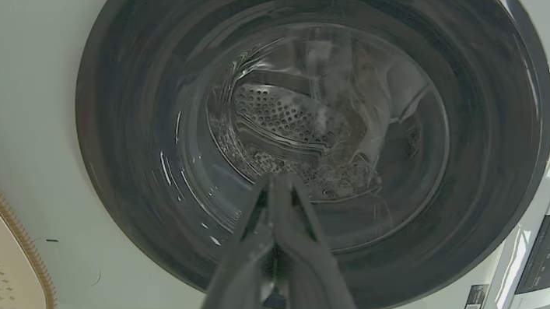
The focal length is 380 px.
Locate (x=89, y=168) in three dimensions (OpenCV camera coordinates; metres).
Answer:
(-0.200, 0.015, 0.409)

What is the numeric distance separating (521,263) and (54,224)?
0.63m

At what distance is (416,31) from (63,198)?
450mm

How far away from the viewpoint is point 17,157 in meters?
0.46

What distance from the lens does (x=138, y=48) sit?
1.167 ft

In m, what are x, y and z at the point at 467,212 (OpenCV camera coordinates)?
(0.206, 0.062, 0.403)

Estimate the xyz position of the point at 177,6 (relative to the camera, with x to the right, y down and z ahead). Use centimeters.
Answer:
(-8.5, -12.9, 33.8)

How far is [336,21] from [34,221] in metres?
0.46

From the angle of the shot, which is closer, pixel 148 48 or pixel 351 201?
pixel 148 48

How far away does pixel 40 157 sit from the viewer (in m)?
0.45

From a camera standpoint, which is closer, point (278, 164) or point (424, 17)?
point (424, 17)

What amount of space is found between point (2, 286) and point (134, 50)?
33.3cm

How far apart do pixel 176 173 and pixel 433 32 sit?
300mm

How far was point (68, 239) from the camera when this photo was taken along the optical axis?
1.692 feet

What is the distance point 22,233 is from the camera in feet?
1.34

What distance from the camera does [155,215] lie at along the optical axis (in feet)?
1.45

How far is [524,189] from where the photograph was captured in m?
0.37

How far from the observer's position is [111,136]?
394 mm

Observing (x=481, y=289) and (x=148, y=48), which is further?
(x=481, y=289)

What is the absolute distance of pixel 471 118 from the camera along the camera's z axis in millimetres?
358

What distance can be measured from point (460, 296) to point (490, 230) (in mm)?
157
